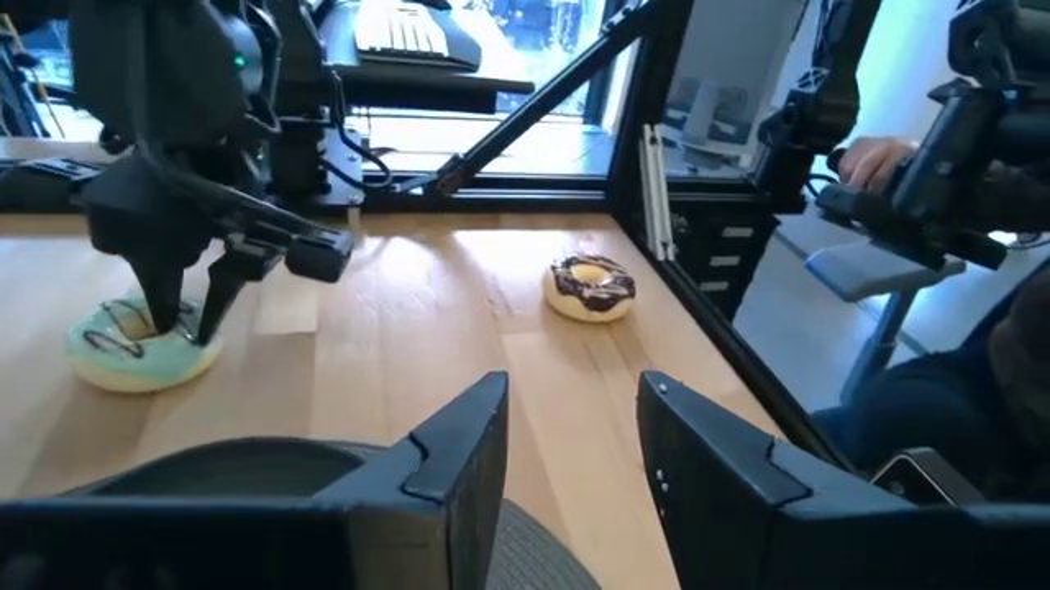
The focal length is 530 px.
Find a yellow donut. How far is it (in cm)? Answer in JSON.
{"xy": [588, 285], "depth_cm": 46.8}
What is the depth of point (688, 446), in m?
0.08
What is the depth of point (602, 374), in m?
0.42
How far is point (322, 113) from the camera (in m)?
0.50
